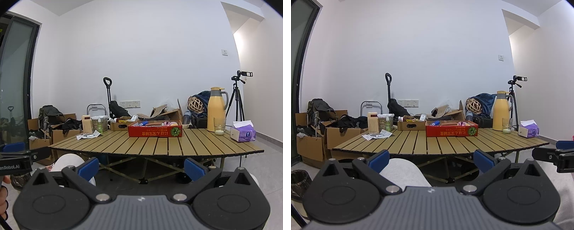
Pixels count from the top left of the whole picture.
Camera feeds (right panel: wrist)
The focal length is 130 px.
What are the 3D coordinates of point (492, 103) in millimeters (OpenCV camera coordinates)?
(711, -170, 1417)

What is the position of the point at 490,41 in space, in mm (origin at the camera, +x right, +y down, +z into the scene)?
(850, -1100, 1535)

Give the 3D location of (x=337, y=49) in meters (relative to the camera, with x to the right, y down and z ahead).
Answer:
(-1.412, -1.029, 1.391)

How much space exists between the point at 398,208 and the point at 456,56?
173.5cm

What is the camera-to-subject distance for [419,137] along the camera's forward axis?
30.60 inches

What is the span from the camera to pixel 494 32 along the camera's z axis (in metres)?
1.520

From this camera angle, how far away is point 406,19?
4.711 feet

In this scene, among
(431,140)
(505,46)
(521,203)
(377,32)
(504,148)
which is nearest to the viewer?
(521,203)

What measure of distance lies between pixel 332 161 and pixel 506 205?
11.1 centimetres

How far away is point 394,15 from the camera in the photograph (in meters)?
1.415

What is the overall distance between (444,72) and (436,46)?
36.7cm

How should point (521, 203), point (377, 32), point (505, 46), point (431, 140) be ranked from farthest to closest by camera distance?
point (505, 46) → point (377, 32) → point (431, 140) → point (521, 203)

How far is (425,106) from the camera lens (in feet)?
5.199

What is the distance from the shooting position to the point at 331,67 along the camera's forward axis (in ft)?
4.646

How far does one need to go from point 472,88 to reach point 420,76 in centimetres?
65.6

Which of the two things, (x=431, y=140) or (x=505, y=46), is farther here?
(x=505, y=46)

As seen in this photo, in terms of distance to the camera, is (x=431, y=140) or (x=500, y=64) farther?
(x=500, y=64)

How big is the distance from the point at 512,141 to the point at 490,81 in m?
1.189

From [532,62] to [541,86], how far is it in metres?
0.566

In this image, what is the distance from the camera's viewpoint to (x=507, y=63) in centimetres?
157.7

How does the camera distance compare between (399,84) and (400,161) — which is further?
(399,84)

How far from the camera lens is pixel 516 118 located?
48.78 inches

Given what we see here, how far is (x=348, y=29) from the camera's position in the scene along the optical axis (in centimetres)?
136.7
